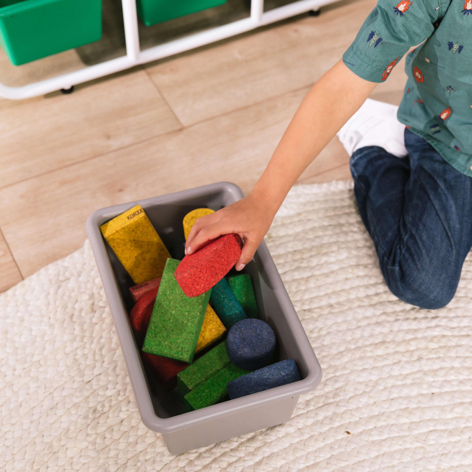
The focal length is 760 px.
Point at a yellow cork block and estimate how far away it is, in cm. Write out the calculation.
Location: (137, 244)
Endpoints: (119, 215), (156, 277)
Size in the image = √((156 − 119)² + (277 − 215)²) = 72 px
Physical size ≈ 9.4 cm
Depth = focal length × physical size ÷ size in the image = 760 × 9.4 ÷ 72 = 99.2 cm
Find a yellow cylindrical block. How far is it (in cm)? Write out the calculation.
Location: (194, 218)
Endpoints: (183, 228), (209, 208)
Size in the image = √((209 − 183)² + (228 − 208)²) = 33 px
Physical size ≈ 4.2 cm
Depth = focal length × physical size ÷ size in the image = 760 × 4.2 ÷ 33 = 96.7 cm
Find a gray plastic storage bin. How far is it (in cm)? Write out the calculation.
Location: (269, 310)
Endpoints: (147, 199), (249, 431)
Size in the image = √((249 − 147)² + (431 − 199)²) = 253 px
Physical size ≈ 31.3 cm
Depth = focal length × physical size ÷ size in the image = 760 × 31.3 ÷ 253 = 94.0 cm
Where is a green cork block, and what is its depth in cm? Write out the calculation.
Location: (174, 319)
Endpoints: (172, 358), (179, 261)
Size in the image = √((179 − 172)² + (358 − 261)²) = 97 px
Physical size ≈ 12.0 cm
Depth = focal length × physical size ÷ size in the image = 760 × 12.0 ÷ 97 = 94.0 cm
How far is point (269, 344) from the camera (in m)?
0.947
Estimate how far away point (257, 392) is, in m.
0.876
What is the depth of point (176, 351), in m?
0.936
